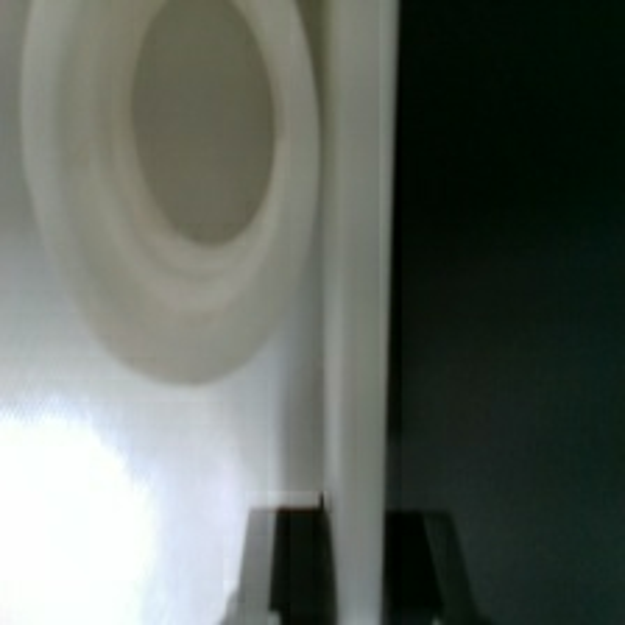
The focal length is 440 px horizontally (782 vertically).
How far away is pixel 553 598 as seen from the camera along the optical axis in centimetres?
11.3

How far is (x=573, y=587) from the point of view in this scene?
0.113 m
